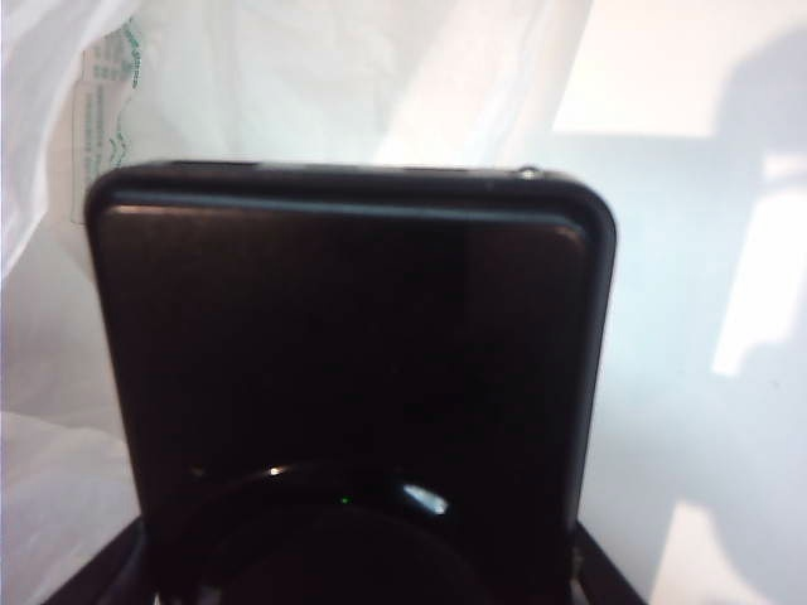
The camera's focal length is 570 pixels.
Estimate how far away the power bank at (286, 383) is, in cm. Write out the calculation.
True size ~ 6.7 cm
Endpoints: (116, 383), (595, 383)
Size in the image = 595 - 116 = 479 px
Depth = focal length * true size / size in the image = 570 * 6.7 / 479 = 8.0 cm
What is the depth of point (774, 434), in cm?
14.8
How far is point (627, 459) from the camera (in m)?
0.171
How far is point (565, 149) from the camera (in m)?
0.174
